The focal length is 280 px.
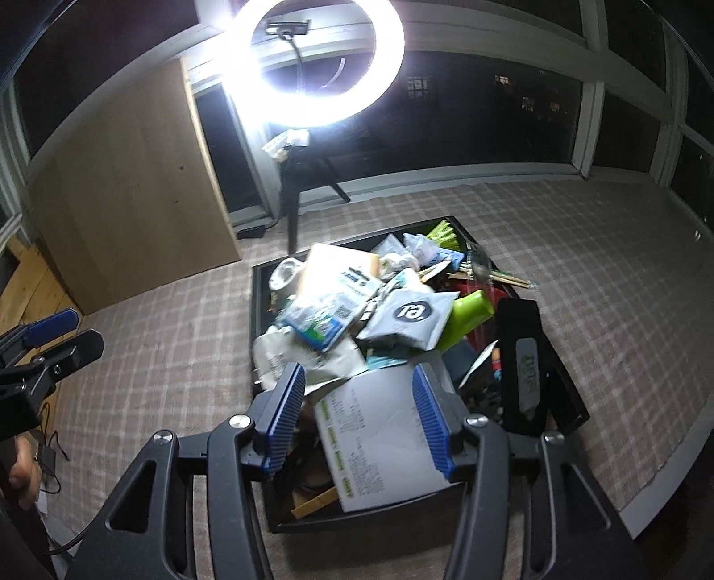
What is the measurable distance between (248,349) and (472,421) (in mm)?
337

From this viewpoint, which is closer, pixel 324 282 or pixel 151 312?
pixel 324 282

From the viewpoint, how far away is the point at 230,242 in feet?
1.519

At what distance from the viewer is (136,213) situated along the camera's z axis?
38.4cm

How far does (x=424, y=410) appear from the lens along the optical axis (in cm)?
9.5

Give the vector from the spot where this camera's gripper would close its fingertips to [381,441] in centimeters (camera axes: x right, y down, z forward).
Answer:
(1.9, 8.4, 7.6)

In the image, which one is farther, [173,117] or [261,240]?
[261,240]

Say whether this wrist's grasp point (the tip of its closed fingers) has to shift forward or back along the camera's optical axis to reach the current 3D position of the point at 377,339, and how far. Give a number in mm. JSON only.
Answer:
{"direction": "forward", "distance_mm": 110}

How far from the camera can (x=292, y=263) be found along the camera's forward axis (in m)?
0.370

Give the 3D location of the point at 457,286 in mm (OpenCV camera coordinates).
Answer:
(119, -13, 311)

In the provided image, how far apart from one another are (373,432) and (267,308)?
8.64 inches

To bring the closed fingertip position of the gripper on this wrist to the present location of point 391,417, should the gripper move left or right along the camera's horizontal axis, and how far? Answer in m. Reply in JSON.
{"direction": "right", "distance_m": 0.027}

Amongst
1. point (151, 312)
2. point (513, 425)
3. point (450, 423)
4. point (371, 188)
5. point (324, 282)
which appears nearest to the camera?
point (450, 423)

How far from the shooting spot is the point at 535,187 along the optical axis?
536mm

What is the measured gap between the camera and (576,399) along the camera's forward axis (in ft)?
0.647

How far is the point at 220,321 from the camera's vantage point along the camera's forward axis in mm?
397

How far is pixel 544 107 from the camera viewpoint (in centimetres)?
46.4

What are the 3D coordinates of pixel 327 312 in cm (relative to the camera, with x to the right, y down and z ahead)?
(-2.8, 1.5, 26.3)

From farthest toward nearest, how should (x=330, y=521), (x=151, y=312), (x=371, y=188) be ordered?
1. (x=371, y=188)
2. (x=151, y=312)
3. (x=330, y=521)

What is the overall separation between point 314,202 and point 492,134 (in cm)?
47.1

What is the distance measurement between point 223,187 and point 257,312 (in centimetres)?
36.8

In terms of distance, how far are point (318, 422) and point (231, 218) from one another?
0.520 m

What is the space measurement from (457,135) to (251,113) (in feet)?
1.483

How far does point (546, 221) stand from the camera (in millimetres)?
449

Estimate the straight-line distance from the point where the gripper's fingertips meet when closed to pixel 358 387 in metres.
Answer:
0.107

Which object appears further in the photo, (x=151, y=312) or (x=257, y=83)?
(x=151, y=312)

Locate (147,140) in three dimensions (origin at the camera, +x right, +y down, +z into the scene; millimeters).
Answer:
(-367, -273, 314)
